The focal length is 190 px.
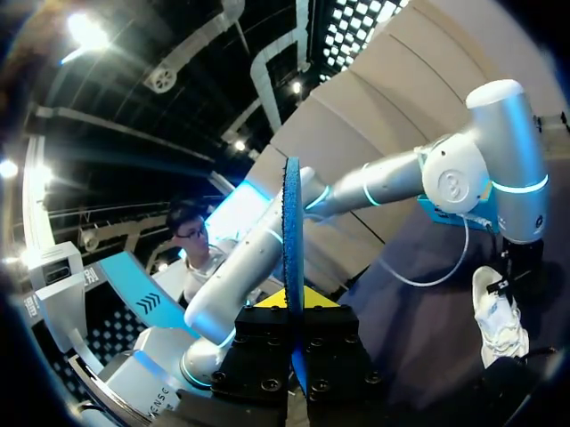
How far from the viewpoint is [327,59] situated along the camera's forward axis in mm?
4508

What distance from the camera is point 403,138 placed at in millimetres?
1740

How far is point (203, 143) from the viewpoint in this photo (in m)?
5.479

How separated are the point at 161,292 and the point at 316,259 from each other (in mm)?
2150

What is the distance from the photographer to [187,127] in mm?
4484

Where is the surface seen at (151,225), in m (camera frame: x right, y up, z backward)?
(-5.392, -0.250, -5.396)

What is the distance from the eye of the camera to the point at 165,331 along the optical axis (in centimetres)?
36.9

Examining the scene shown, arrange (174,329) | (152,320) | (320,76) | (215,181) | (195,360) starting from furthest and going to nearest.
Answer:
(215,181), (320,76), (152,320), (174,329), (195,360)

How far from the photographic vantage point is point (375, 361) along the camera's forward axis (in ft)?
1.445

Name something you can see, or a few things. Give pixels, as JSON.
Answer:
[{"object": "insole", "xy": [290, 222]}]

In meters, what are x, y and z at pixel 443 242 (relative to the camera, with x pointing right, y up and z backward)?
(0.553, -0.090, -0.556)

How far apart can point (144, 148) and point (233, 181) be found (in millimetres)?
3646

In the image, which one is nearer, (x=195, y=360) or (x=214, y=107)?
(x=195, y=360)

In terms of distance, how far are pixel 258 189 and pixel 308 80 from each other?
18.234 ft

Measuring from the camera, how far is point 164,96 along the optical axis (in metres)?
3.228

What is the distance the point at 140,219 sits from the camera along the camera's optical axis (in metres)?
4.763

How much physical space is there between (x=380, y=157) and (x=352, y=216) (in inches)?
27.60

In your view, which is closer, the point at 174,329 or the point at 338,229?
the point at 174,329
